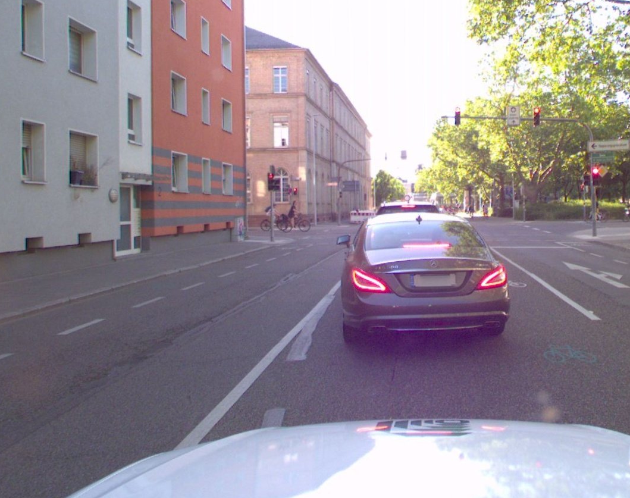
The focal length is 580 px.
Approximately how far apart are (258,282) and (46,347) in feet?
17.6

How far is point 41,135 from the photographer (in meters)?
14.2

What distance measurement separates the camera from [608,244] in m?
19.9

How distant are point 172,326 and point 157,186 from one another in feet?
39.4

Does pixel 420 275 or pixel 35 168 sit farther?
pixel 35 168

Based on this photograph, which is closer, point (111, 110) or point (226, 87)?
point (111, 110)

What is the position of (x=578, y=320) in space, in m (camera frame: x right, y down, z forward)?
(3.41, 0.91, 7.06)

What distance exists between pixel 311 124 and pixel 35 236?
35328 mm

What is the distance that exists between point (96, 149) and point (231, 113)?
11119 mm

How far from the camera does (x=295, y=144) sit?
45064 millimetres

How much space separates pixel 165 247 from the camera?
20.7 m

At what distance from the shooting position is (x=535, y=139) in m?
43.4

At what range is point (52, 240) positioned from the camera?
1454 cm

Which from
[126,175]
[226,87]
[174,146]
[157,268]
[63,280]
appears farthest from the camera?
[226,87]

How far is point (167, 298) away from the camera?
36.3 ft

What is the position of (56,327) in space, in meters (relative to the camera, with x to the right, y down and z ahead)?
(-3.45, 1.02, 8.86)

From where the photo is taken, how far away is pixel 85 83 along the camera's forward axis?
51.3 ft

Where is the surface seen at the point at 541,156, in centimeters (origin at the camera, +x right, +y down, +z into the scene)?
(2078, -834, 4952)

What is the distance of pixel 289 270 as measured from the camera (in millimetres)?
14787

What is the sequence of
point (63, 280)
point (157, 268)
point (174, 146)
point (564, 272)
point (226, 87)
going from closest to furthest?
point (564, 272)
point (63, 280)
point (157, 268)
point (174, 146)
point (226, 87)

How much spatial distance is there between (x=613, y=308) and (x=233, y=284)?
7500 millimetres

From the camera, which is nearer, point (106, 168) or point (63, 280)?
point (63, 280)

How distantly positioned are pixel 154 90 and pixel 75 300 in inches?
393
